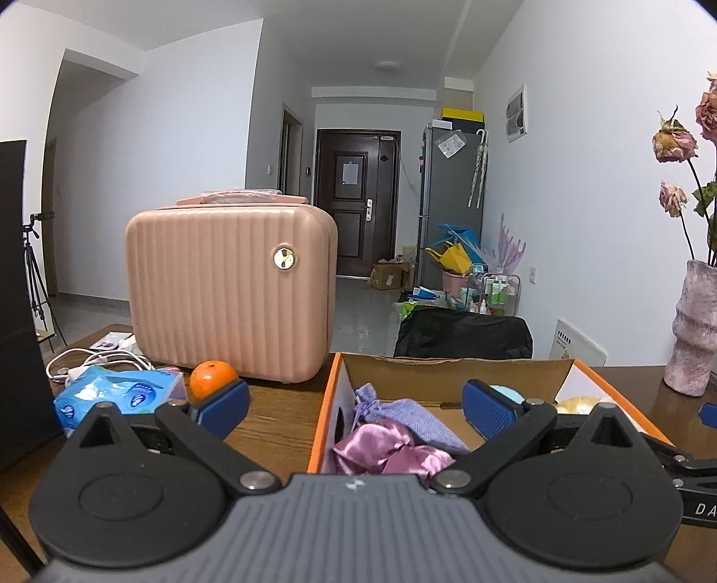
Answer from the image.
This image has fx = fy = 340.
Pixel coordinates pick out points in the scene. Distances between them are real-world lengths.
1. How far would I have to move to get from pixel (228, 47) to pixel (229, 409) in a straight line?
About 315 centimetres.
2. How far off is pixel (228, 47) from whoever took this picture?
About 211 centimetres.
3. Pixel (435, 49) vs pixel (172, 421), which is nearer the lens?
Pixel (172, 421).
